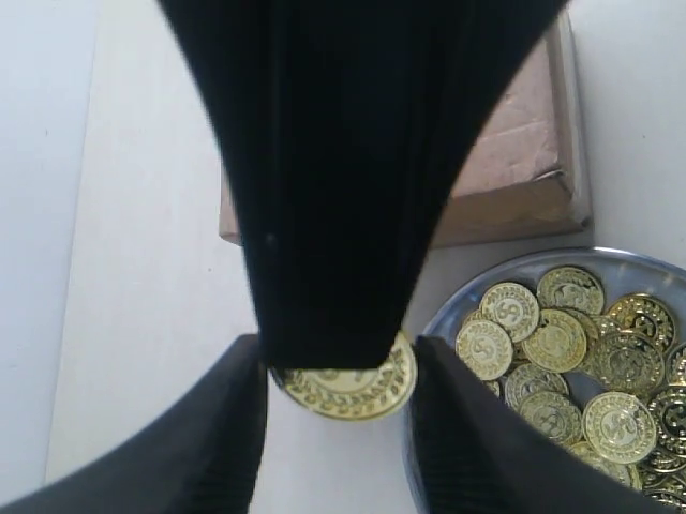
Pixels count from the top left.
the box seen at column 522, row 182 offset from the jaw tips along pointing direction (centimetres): 11.4
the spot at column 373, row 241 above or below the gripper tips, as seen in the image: above
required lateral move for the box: right
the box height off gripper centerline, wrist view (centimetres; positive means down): -1.4
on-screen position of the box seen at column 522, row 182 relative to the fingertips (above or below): above
